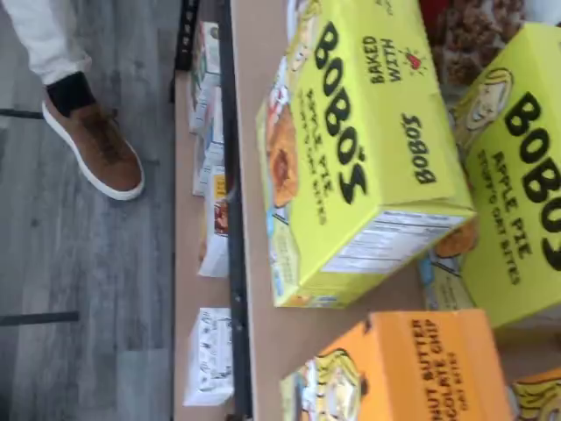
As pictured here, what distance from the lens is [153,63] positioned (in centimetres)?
132.9

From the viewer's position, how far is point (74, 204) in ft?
3.654

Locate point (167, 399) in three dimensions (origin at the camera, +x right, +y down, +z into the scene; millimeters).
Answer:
(-223, 333, 989)

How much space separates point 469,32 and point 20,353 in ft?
3.008

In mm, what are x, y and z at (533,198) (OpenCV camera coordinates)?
(129, -11, 280)

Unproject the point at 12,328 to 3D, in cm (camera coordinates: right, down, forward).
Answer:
(-50.6, 19.9, 97.8)

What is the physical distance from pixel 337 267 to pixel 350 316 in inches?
3.37

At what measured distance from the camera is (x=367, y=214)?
233 mm

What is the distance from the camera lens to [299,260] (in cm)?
30.5

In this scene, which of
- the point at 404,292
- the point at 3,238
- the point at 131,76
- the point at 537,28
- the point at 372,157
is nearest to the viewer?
the point at 372,157

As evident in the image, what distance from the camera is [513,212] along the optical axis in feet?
0.967

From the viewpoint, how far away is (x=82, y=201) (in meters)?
1.122

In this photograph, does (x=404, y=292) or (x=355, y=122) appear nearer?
(x=355, y=122)

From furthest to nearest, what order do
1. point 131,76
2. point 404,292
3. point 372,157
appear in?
point 131,76 > point 404,292 > point 372,157

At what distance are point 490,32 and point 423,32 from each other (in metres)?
0.151

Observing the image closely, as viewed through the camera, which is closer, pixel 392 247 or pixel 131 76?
pixel 392 247

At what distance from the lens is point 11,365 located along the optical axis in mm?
950

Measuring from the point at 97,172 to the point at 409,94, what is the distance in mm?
972

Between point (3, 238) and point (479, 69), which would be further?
point (3, 238)

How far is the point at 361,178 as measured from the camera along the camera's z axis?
0.781 ft

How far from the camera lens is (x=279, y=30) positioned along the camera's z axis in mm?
466

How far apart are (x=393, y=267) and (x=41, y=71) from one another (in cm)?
99.5

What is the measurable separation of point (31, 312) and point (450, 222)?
0.954 meters
